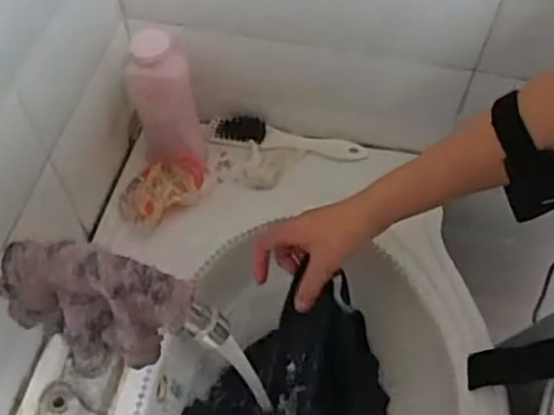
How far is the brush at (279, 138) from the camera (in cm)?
77.1
